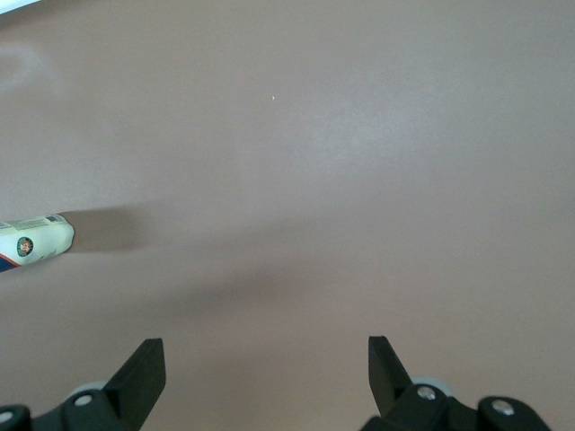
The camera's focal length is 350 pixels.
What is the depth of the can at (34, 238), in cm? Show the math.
Real span ≈ 6.8 cm
Endpoints: (32, 218), (38, 261)
Span in pixels = √((38 - 32)² + (261 - 218)²) = 43 px
Depth = focal length × real span / span in pixels = 350 × 6.8 / 43 = 55.3 cm
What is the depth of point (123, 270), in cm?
61.9
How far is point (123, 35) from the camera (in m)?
0.570
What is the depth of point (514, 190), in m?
0.566
